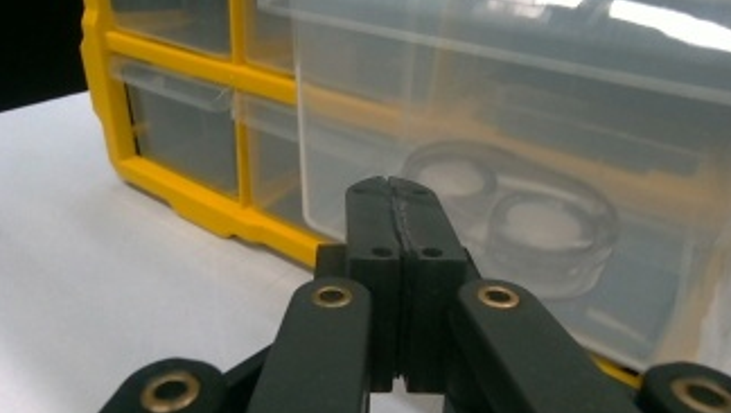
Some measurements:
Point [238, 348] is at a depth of 25.4 cm.
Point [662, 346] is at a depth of 19.7 cm.
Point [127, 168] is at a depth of 36.5 cm.
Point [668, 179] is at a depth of 16.0 cm.
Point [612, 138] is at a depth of 16.1 cm.
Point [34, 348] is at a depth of 24.1 cm.
